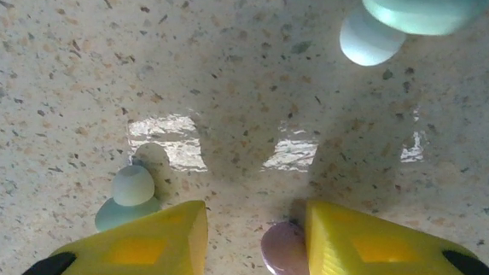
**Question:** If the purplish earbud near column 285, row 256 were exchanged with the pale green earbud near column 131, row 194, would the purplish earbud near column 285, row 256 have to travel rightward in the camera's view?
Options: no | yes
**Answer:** no

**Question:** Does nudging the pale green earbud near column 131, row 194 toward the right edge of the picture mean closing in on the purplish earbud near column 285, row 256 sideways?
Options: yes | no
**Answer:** yes

